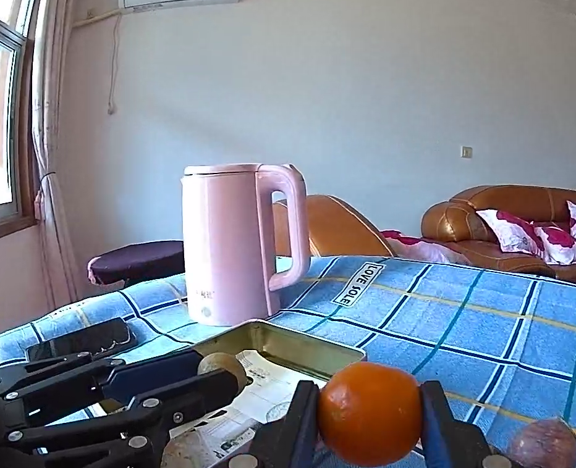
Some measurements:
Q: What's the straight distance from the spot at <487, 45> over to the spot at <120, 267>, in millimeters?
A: 3082
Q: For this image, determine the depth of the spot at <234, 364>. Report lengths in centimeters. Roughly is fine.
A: 19
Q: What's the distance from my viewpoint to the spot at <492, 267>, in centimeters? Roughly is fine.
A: 181
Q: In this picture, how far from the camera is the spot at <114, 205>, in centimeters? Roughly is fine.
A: 229
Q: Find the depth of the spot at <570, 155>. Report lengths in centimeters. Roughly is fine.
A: 282
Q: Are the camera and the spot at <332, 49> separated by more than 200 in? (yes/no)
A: no
